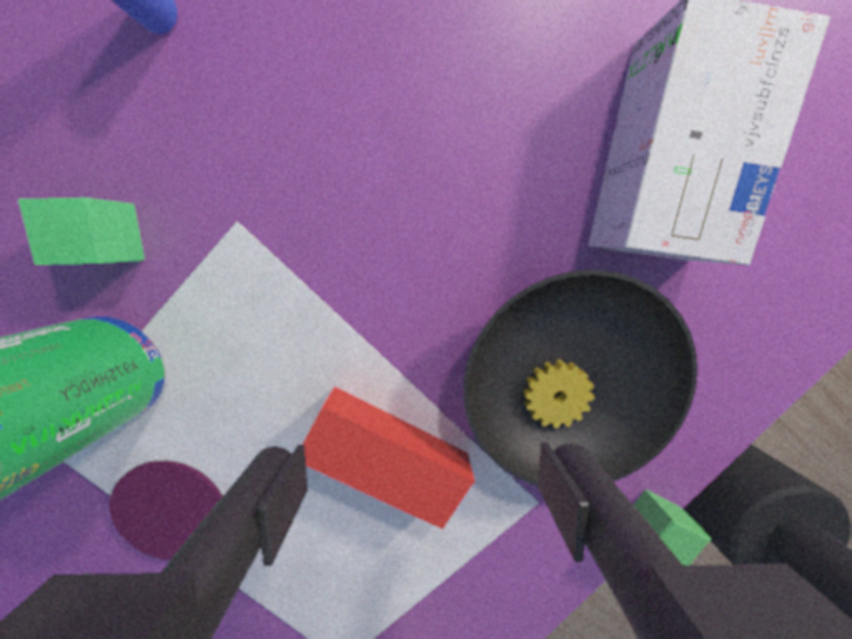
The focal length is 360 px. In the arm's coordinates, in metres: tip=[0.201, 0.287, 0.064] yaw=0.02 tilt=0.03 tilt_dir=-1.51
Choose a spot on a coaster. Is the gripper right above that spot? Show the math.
Coaster: pixel (162, 505)
Spot straight below the gripper: (422, 338)
Offset right in the picture ≈ -0.199 m
Offset up in the picture ≈ -0.128 m
Picture right, in the arm's axes = (cos(yaw), sin(yaw)) = (cos(0.02), sin(0.02)) = (1.000, 0.020)
Picture up, in the arm's axes = (-sin(yaw), cos(yaw)) = (-0.020, 1.000)
Move = offset right × picture right + offset up × picture up = -0.199 × (1.000, 0.020) + (-0.128) × (-0.020, 1.000) = (-0.196, -0.132) m
Target = tip + move = (0.201, 0.287) + (-0.196, -0.132) = (0.005, 0.155) m
Length of the move = √((-0.196)² + (-0.132)²) = 0.236 m
Lined up (within 0.02 m)? 0.236 ≥ 0.02, so no
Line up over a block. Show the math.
Block: pixel (388, 458)
Spot straight below the gripper: (422, 338)
Offset right in the picture ≈ -0.022 m
Offset up in the picture ≈ -0.071 m
Picture right, in the arm's axes = (cos(yaw), sin(yaw)) = (cos(0.02), sin(0.02)) = (1.000, 0.020)
Picture up, in the arm's axes = (-sin(yaw), cos(yaw)) = (-0.020, 1.000)
Move = offset right × picture right + offset up × picture up = -0.022 × (1.000, 0.020) + (-0.071) × (-0.020, 1.000) = (-0.021, -0.071) m
Target = tip + move = (0.201, 0.287) + (-0.021, -0.071) = (0.180, 0.216) m
Length of the move = √((-0.021)² + (-0.071)²) = 0.074 m
Already lined up (within 0.02 m)? 0.074 ≥ 0.02, so no
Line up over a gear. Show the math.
Gear: pixel (559, 405)
Spot straight below the gripper: (422, 338)
Offset right in the picture ≈ 0.096 m
Offset up in the picture ≈ -0.045 m
Picture right, in the arm's axes = (cos(yaw), sin(yaw)) = (cos(0.02), sin(0.02)) = (1.000, 0.020)
Picture up, in the arm's axes = (-sin(yaw), cos(yaw)) = (-0.020, 1.000)
Move = offset right × picture right + offset up × picture up = 0.096 × (1.000, 0.020) + (-0.045) × (-0.020, 1.000) = (0.097, -0.043) m
Target = tip + move = (0.201, 0.287) + (0.097, -0.043) = (0.298, 0.244) m
Length of the move = √(0.097² + (-0.043)²) = 0.106 m
Already lined up (within 0.02 m)? 0.106 ≥ 0.02, so no
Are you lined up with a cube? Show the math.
Cube: pixel (80, 230)
Spot straight below the gripper: (422, 338)
Offset right in the picture ≈ -0.191 m
Offset up in the picture ≈ 0.074 m
Picture right, in the arm's axes = (cos(yaw), sin(yaw)) = (cos(0.02), sin(0.02)) = (1.000, 0.020)
Picture up, in the arm's axes = (-sin(yaw), cos(yaw)) = (-0.020, 1.000)
Move = offset right × picture right + offset up × picture up = -0.191 × (1.000, 0.020) + 0.074 × (-0.020, 1.000) = (-0.192, 0.070) m
Target = tip + move = (0.201, 0.287) + (-0.192, 0.070) = (0.009, 0.357) m
Length of the move = √((-0.192)² + 0.070²) = 0.204 m
Lined up (within 0.02 m)? 0.204 ≥ 0.02, so no
